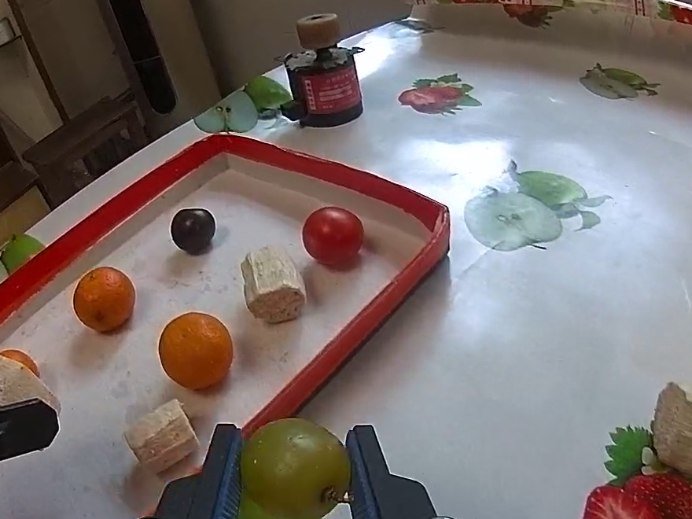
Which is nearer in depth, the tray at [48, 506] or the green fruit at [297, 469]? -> green fruit
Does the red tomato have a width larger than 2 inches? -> no
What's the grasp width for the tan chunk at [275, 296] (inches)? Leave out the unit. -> 1
